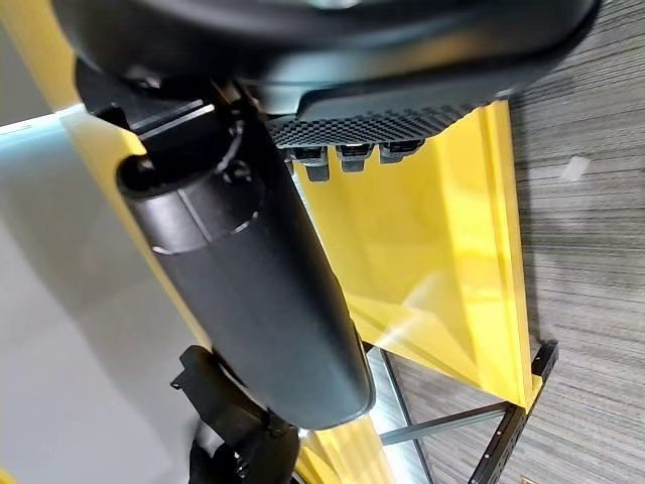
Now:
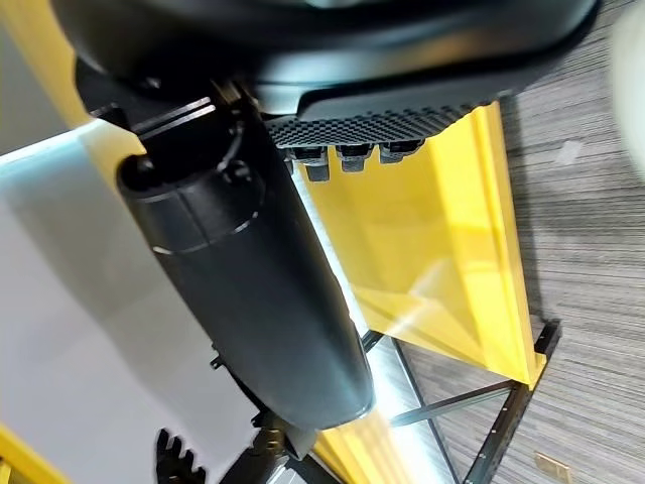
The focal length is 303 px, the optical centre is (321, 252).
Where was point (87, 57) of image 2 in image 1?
on the gripper
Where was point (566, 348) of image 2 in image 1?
[562, 371]
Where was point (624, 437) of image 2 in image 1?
[616, 466]
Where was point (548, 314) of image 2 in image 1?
[545, 334]
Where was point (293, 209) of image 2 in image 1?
on the gripper
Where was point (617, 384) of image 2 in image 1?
[612, 411]
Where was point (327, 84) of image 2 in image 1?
on the gripper
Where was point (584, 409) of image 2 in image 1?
[576, 436]
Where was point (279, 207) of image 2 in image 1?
on the gripper
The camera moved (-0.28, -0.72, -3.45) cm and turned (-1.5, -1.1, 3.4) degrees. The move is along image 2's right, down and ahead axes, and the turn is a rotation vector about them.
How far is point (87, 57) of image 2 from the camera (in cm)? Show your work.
Match in image 1: it moves with the camera, so can't triangulate
Depth ≈ 4.1 cm
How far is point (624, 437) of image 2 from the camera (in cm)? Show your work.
Match in image 1: (616, 466)
Lens distortion: too large to triangulate
Depth ≈ 87.8 cm
